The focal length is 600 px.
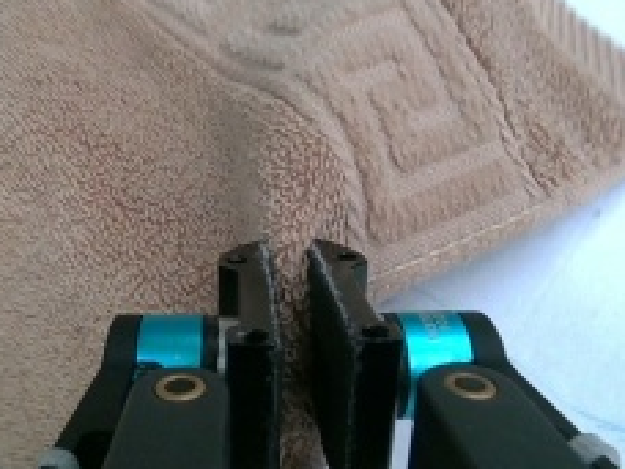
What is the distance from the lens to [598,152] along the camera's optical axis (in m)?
0.140

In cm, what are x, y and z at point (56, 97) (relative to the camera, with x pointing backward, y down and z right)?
(-16.0, -3.9, -7.2)

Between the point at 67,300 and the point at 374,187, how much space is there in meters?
0.070

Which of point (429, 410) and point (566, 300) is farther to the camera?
point (566, 300)

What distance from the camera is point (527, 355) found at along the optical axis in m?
0.133

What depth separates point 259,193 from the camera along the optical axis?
12.1 centimetres

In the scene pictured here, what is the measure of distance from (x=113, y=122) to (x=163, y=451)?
11.9cm

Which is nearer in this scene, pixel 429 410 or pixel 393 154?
pixel 429 410

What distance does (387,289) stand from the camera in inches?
4.72

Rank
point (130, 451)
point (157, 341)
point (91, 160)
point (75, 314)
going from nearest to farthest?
point (130, 451), point (157, 341), point (75, 314), point (91, 160)

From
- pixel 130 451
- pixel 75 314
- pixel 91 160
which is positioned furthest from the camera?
pixel 91 160

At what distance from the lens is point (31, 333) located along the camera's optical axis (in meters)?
0.121

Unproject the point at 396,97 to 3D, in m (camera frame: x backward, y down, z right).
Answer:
(-0.144, -0.031, 0.019)

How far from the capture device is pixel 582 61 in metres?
0.156

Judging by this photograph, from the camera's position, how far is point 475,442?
0.063m

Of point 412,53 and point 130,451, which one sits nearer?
point 130,451

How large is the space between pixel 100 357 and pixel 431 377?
0.234 ft

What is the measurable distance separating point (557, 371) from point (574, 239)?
3.2cm

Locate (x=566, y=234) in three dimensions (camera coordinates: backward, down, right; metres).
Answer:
(-0.141, 0.000, 0.055)

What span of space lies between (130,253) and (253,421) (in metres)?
0.066

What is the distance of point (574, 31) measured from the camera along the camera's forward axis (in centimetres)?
16.2

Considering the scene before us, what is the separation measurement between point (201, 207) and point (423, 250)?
0.050m

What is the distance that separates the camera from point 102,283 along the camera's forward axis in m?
0.126
